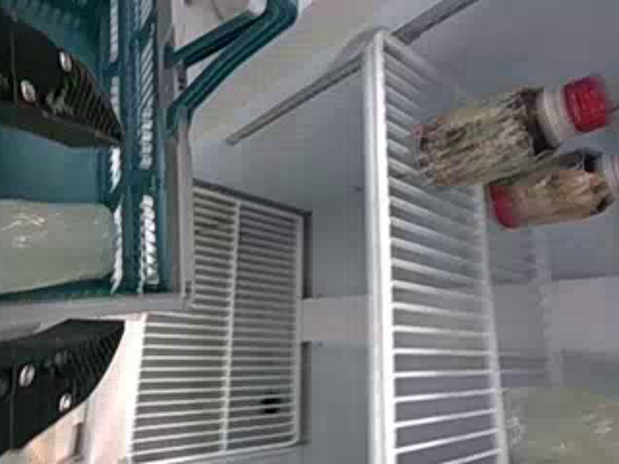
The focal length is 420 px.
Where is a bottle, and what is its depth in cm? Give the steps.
Pixel: (569, 190)
Opposite edges: (567, 153), (583, 217)
Span in the image = sqrt((583 - 567)^2 + (217 - 153)^2) = 66 px
Physical span: about 6.1 cm
Depth = focal length * physical span / span in the image = 420 * 6.1 / 66 = 38.8 cm
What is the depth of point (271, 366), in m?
0.780
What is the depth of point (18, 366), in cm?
11.1
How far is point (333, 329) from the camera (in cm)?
76.3
